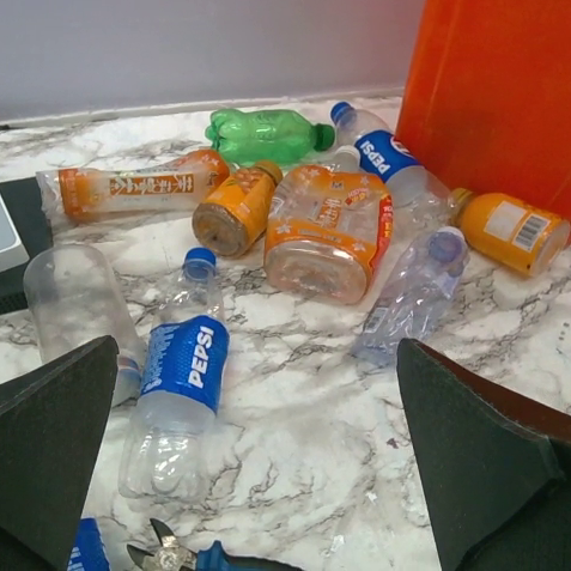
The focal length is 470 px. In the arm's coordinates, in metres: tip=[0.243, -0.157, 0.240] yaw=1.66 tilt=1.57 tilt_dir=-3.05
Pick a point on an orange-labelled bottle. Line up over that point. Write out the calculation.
Orange-labelled bottle: at (515, 232)
Spot straight below the gripper: (246, 526)
Gap right in the image: about 0.247 m
Gap up in the image: about 0.250 m
Image right, in the arm's axes = (cos(yaw), sin(yaw)) = (cos(1.66), sin(1.66)) = (-0.089, 0.996)
Image up, in the arm's axes = (-sin(yaw), cos(yaw)) = (-0.996, -0.089)
Move = gap right * image right + gap up * image up = 0.247 * (-0.089, 0.996) + 0.250 * (-0.996, -0.089) = (-0.271, 0.224) m
New position = tip + move = (0.243, -0.157) + (-0.271, 0.224) = (-0.028, 0.067) m
Distance to move = sqrt((-0.271)^2 + 0.224^2) = 0.352 m
Lined up before the move (within 0.02 m)? 0.352 >= 0.02, so no
